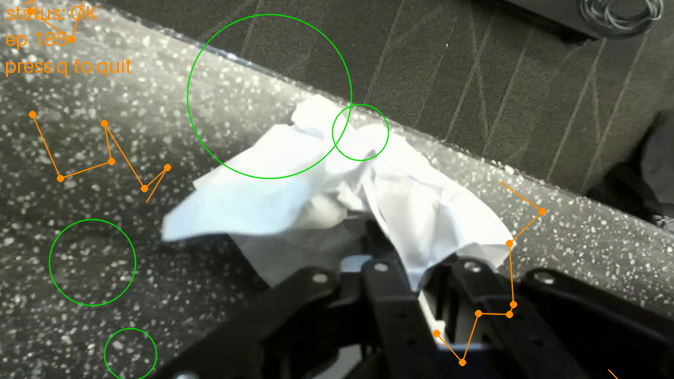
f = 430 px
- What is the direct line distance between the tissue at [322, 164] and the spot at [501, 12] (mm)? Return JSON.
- {"answer_mm": 1093}
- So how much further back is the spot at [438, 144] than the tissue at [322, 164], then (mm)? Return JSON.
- {"answer_mm": 35}
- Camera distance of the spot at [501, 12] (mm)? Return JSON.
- {"answer_mm": 1067}
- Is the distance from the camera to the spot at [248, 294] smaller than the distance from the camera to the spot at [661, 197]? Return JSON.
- {"answer": true}
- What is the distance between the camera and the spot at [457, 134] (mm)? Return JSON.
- {"answer_mm": 1090}
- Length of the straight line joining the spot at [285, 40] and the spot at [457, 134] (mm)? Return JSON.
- {"answer_mm": 479}
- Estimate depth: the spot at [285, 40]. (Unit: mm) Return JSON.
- {"answer_mm": 987}
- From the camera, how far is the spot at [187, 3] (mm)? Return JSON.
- {"answer_mm": 943}
